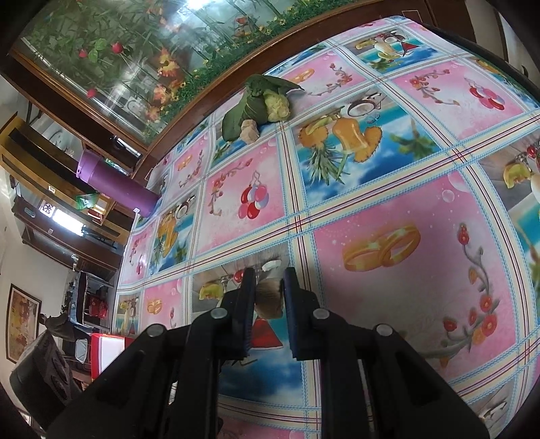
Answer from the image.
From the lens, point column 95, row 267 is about 280.7 centimeters away.
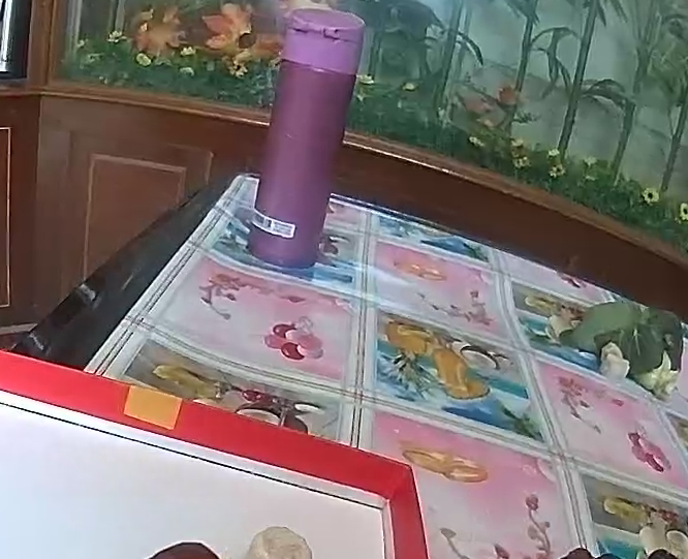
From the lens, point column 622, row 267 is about 145.7 centimeters away.
